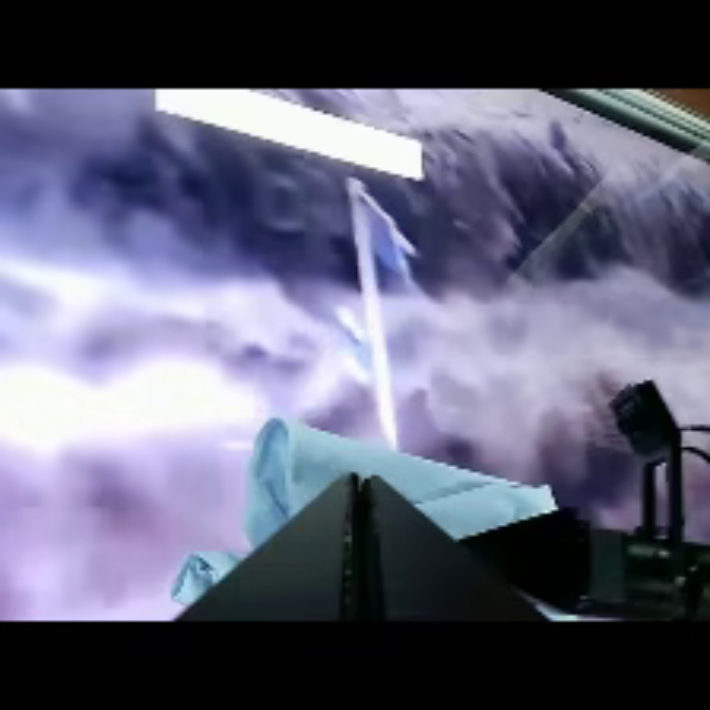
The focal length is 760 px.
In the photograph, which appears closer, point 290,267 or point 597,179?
point 290,267

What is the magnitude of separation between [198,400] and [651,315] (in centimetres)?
61.4

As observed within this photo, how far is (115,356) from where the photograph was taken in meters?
0.57

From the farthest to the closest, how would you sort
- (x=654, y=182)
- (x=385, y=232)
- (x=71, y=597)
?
(x=654, y=182) → (x=385, y=232) → (x=71, y=597)

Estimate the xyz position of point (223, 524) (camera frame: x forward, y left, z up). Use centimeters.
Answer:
(56.7, 8.1, -11.7)

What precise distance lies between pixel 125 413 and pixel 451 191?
0.46 meters

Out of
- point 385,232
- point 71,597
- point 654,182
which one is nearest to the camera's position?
point 71,597

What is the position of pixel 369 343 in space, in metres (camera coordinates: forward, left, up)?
(0.696, -0.034, 0.021)

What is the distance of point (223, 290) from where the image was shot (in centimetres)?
64.0

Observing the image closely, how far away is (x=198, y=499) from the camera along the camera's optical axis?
0.56 metres

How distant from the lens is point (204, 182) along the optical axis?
2.214ft

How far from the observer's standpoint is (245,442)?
1.963 feet

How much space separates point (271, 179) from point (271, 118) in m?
0.08

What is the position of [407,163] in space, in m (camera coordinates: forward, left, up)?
(0.824, -0.082, 0.221)

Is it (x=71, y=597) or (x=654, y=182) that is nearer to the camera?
(x=71, y=597)

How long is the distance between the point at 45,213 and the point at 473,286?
1.395ft

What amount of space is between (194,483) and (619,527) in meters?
0.45

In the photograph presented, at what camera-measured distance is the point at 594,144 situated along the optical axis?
1.02 metres

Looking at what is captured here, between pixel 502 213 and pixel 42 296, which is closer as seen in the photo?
pixel 42 296

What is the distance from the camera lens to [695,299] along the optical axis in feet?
3.29

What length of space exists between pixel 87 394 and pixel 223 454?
0.369 ft

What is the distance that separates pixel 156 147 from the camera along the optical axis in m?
0.67

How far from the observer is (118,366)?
568mm
